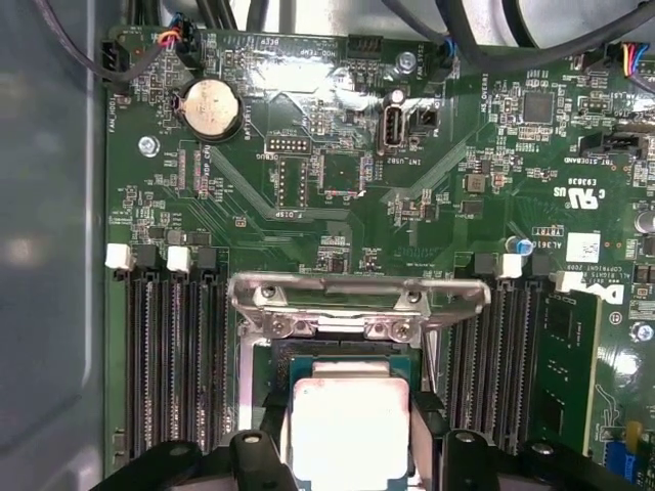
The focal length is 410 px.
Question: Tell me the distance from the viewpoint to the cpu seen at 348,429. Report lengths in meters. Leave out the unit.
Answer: 0.143

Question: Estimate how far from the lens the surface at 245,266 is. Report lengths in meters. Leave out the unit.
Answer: 0.158

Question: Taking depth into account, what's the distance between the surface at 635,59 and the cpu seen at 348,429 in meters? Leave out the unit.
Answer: 0.163

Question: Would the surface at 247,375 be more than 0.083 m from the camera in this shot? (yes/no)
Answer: yes

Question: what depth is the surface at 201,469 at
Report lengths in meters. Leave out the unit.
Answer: 0.096

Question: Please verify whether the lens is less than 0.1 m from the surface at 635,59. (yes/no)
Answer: no

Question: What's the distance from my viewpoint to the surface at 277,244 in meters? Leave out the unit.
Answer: 0.158

